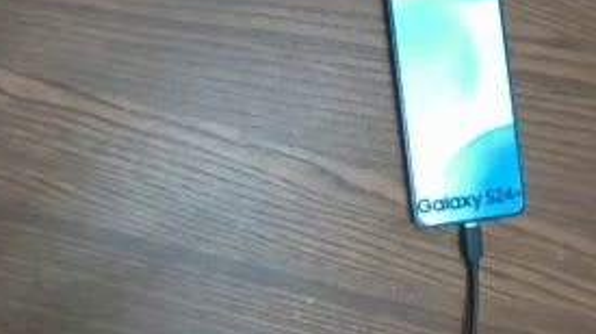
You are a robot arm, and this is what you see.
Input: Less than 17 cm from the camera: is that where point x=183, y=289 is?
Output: no
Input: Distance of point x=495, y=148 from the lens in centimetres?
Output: 44.4 cm
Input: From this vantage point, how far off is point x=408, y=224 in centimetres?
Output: 43.4 cm
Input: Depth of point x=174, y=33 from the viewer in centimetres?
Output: 40.1 cm
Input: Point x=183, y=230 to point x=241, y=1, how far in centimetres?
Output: 13.8 cm
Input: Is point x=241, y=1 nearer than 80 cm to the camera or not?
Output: yes
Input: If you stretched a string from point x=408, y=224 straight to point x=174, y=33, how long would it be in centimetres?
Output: 18.0 cm
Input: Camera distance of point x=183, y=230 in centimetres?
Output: 39.6 cm
